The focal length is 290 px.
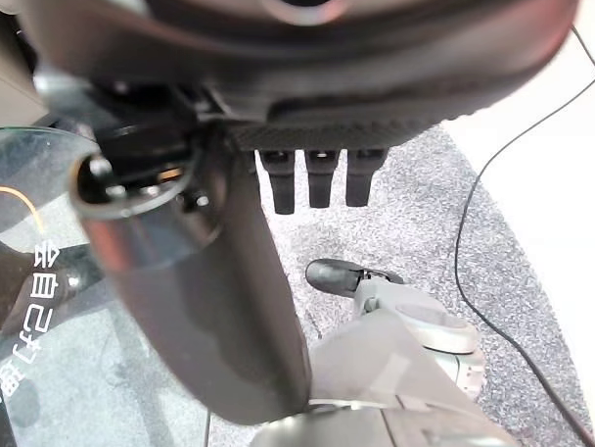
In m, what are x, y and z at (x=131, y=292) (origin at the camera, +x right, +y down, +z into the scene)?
(-0.036, 0.015, 0.063)

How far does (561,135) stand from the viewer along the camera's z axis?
576 millimetres

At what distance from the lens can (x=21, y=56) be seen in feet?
1.881

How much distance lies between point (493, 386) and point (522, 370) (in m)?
0.057

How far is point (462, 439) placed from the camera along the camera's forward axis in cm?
9.8

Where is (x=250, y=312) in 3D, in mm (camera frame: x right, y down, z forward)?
(-13, 23, 76)

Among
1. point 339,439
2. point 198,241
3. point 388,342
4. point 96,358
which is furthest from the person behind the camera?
point 96,358

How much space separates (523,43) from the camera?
1.83 inches

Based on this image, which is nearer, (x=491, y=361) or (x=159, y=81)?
(x=159, y=81)

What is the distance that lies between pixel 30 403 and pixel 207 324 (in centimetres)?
37.7

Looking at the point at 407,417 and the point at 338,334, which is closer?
the point at 407,417

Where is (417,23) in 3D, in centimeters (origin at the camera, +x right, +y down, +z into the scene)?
(1.7, -2.8, 4.3)

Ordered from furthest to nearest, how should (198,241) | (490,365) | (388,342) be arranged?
(490,365)
(388,342)
(198,241)

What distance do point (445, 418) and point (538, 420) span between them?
59.4 centimetres

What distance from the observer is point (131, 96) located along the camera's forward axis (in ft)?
0.164

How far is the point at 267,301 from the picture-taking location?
8.2 centimetres

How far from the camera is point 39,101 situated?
587 mm

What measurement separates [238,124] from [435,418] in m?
0.123

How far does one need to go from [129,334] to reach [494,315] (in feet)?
2.380

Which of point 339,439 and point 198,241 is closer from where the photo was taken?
point 198,241

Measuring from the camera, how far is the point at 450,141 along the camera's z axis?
1.976 ft

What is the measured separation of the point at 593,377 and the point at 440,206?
38.9 cm

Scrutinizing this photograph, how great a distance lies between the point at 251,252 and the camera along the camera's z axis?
74 millimetres
